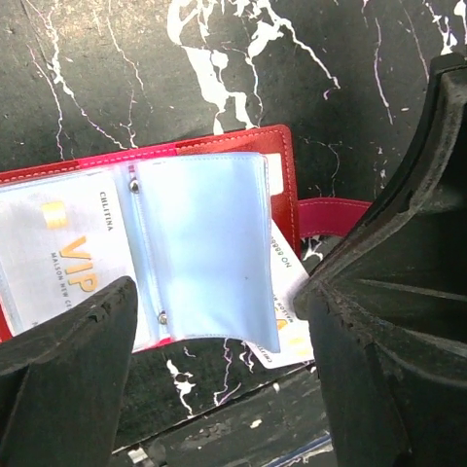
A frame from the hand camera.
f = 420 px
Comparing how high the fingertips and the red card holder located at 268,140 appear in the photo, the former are lower.
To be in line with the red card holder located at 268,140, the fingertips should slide 2 cm right.
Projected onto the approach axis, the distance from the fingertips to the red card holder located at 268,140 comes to 9 cm.
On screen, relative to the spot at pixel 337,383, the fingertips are higher.
